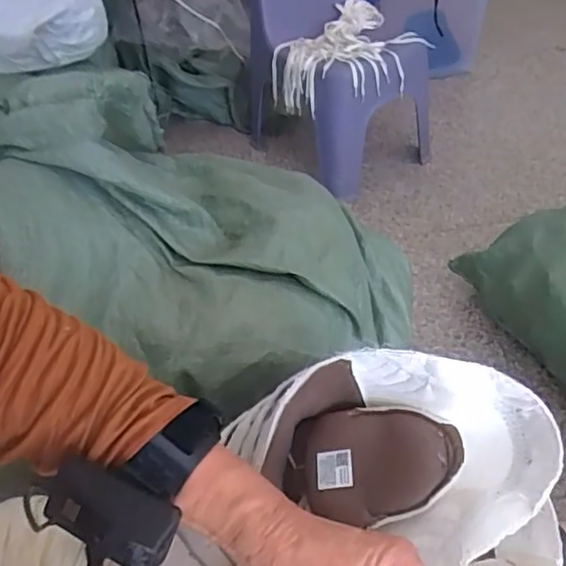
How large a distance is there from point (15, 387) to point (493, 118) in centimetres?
148.6

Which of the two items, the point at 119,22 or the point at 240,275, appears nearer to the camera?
the point at 240,275

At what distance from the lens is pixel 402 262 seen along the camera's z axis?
851 millimetres

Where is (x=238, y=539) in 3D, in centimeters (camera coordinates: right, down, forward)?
(-2.3, 14.2, 34.5)

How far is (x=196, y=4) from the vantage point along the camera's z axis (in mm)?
1661

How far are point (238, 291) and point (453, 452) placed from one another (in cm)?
29.5

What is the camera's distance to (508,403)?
0.402m

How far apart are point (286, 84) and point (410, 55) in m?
0.299

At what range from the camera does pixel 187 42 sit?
1619 mm

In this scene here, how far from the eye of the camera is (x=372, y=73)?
3.998ft

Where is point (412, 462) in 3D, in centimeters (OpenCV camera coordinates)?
(9.5, 12.9, 42.4)

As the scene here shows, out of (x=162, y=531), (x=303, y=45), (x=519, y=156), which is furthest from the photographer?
(x=519, y=156)

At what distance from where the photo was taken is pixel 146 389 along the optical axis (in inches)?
14.57

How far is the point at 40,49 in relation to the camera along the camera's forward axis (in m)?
1.099

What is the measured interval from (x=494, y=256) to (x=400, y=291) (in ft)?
0.901

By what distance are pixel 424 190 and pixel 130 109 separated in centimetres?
86.1

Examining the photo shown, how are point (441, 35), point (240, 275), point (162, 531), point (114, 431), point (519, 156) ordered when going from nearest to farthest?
point (162, 531)
point (114, 431)
point (240, 275)
point (519, 156)
point (441, 35)

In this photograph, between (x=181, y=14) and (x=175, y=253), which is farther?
(x=181, y=14)

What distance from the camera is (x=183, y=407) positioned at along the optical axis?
37.2cm

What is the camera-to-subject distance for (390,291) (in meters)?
0.823

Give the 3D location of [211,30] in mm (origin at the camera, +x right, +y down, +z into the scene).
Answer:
(-203, -720, 1607)

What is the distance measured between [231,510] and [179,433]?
2.07 inches

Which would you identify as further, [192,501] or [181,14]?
[181,14]
